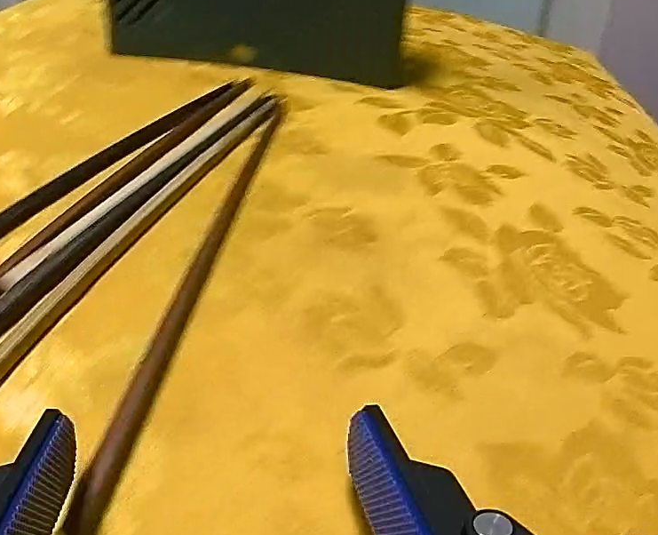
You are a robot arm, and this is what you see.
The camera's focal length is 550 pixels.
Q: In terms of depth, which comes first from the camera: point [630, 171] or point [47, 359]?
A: Between point [630, 171] and point [47, 359], the one closer to the camera is point [47, 359].
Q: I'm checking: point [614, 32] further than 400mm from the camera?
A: yes
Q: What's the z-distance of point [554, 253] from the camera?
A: The depth of point [554, 253] is 227mm.
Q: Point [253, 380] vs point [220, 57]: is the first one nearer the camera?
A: yes
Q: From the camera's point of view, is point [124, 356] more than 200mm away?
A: no
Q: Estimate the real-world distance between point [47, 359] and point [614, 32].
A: Straight-line distance, point [47, 359] to point [614, 32]: 862mm.
